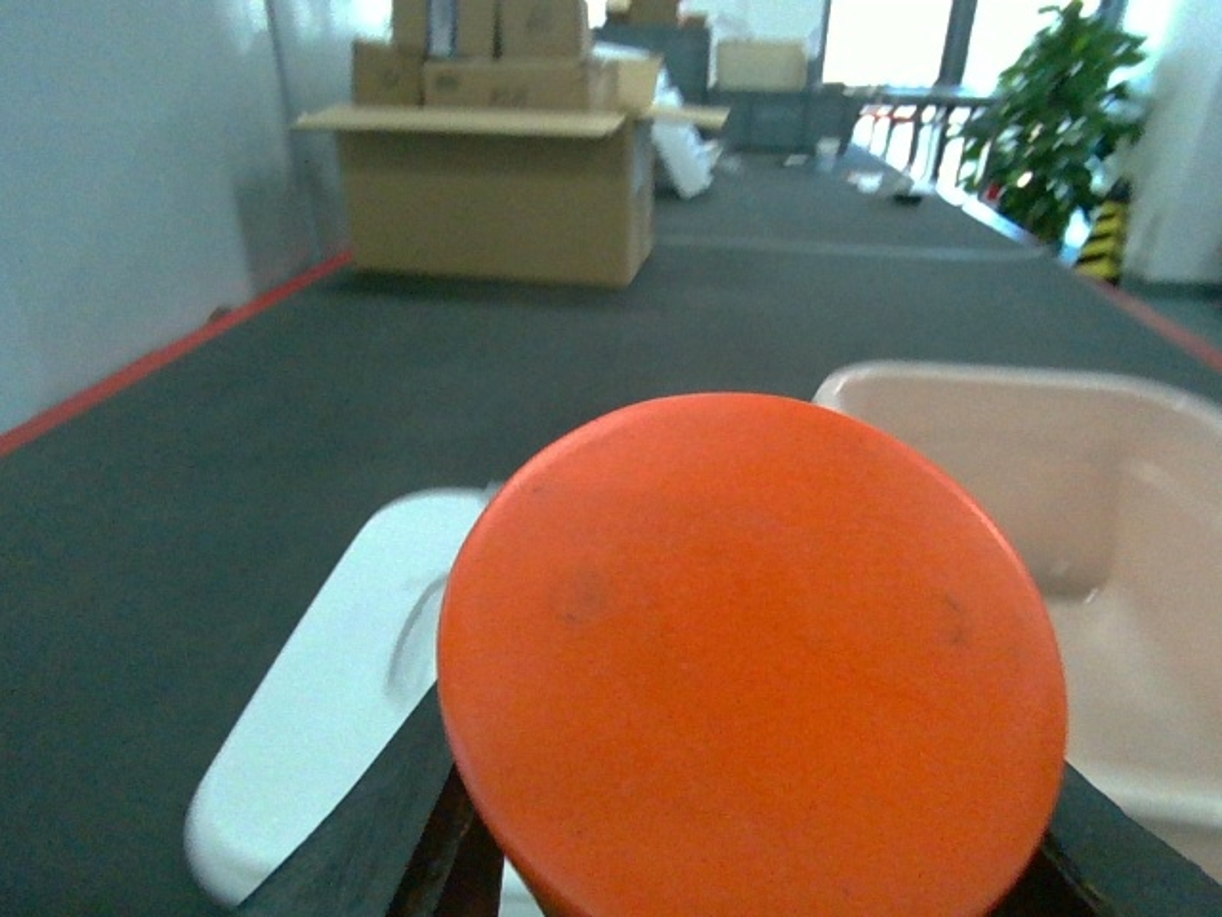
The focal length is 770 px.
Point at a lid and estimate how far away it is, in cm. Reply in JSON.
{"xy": [346, 709], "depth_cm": 42.9}
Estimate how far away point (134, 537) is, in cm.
58.7
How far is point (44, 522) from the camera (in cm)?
60.4
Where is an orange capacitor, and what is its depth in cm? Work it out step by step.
Position in the image: (755, 660)
Endpoints: (438, 655), (1058, 655)
Span in pixels = 1058 - 438 = 620 px
Real span: about 5.2 cm
Depth = focal length * real span / span in pixels = 770 * 5.2 / 620 = 6.5 cm
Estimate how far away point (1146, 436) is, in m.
0.46
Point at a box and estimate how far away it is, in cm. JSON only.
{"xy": [1089, 518], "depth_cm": 48.8}
